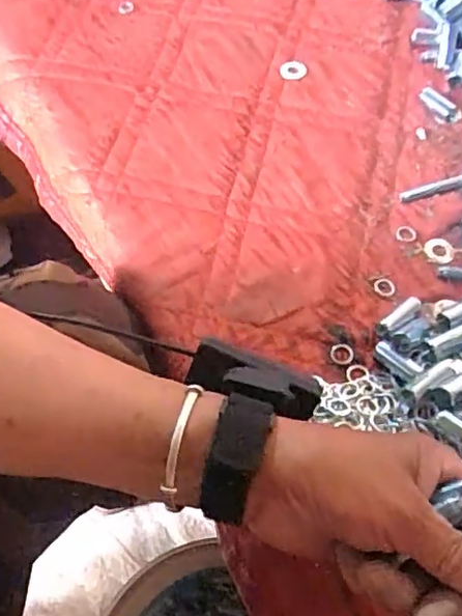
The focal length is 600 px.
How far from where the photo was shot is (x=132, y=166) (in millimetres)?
465

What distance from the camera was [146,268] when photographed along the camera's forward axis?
0.421 meters

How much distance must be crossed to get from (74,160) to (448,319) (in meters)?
0.301

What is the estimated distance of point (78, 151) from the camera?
469 millimetres

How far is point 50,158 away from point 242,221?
177 millimetres

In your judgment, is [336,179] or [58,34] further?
[58,34]

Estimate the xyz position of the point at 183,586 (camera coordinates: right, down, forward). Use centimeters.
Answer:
(-5.6, 32.0, 67.2)

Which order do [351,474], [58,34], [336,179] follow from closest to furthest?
[351,474], [336,179], [58,34]

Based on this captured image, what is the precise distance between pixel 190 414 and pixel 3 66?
1.356 ft

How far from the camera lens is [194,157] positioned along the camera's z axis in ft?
1.541

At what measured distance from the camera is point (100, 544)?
77.4 centimetres

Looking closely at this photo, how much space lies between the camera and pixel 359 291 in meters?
0.418

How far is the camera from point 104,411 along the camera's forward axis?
287mm

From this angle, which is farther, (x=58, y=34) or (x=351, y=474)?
(x=58, y=34)

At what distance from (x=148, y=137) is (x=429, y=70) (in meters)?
0.246

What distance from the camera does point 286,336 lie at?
39.9cm

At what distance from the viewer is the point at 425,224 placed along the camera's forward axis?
0.451 metres

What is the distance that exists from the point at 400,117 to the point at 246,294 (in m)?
0.214

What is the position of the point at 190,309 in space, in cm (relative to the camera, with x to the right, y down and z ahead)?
(-2.9, 0.2, 40.9)

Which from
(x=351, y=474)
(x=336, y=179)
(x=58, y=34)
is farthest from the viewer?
(x=58, y=34)

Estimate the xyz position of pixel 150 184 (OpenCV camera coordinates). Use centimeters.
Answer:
(-6.2, -9.3, 45.8)

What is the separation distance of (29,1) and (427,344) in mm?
469
